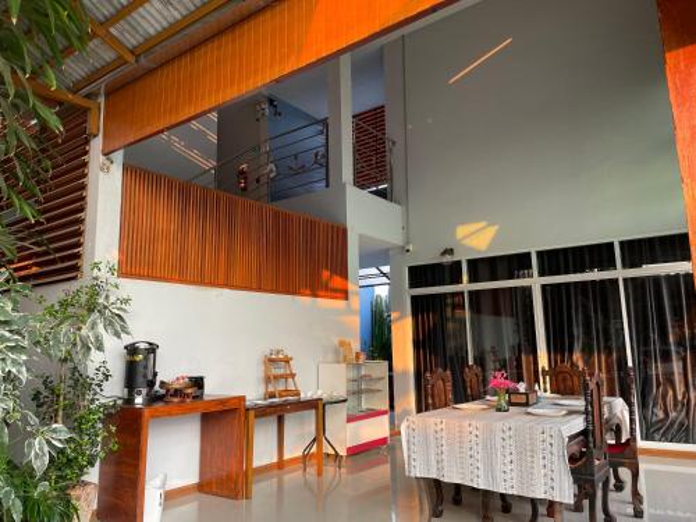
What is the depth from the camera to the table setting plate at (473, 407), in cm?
472.3
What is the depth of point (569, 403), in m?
4.83
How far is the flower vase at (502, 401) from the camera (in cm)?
452.7
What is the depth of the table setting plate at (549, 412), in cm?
422.7
